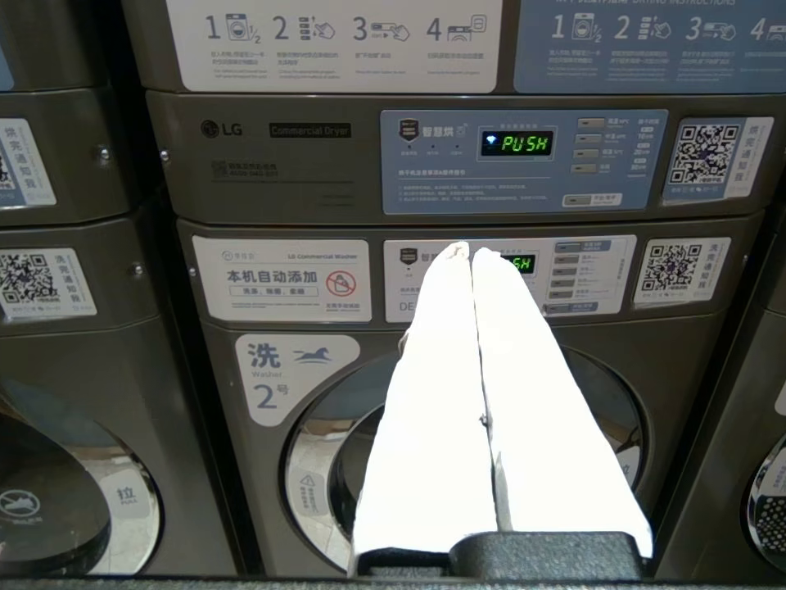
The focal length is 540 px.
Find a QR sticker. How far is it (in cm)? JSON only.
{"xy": [706, 142], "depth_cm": 54.8}
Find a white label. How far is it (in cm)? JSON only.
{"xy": [259, 46], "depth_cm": 46.9}
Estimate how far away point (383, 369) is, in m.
0.68
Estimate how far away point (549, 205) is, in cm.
56.2
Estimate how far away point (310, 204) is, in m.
0.55
